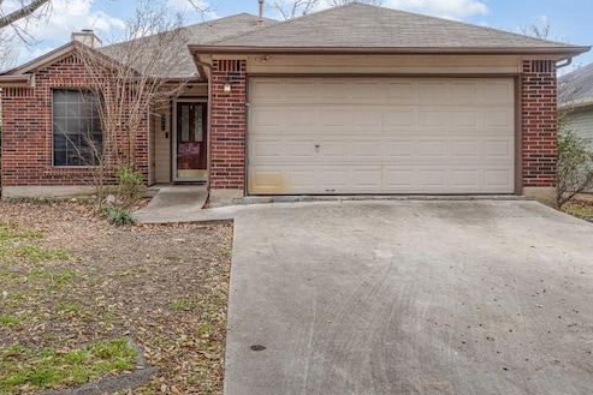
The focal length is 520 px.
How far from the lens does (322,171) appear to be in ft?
30.4

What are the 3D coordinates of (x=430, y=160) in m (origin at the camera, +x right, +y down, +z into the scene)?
(2.36, -0.67, 9.32)

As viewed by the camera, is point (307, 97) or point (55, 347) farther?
point (307, 97)

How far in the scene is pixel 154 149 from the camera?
1256 cm

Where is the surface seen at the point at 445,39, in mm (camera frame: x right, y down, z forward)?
(2629, -2806, 9193)

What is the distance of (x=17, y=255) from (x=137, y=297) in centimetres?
231

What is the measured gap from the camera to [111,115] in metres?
10.2

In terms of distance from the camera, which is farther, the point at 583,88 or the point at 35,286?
the point at 583,88

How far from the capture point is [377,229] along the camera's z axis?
725 cm

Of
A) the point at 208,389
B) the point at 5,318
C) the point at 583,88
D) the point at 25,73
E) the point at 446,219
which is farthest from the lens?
the point at 583,88

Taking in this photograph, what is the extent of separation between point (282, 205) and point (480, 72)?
419cm

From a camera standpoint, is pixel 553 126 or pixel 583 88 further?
pixel 583 88

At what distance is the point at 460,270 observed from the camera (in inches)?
213

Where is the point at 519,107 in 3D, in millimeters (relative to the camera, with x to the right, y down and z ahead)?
(3878, -1581, 9194)

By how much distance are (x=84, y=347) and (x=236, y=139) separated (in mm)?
5932

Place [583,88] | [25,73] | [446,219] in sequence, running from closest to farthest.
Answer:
[446,219]
[25,73]
[583,88]

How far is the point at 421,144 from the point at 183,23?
6.18 metres

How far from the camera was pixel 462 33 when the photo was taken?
9.66m

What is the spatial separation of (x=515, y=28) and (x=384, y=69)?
450 inches

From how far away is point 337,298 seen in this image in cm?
452

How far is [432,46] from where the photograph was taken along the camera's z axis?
8.70 metres

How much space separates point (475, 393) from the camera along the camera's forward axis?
3016 mm

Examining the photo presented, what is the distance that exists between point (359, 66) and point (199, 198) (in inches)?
153
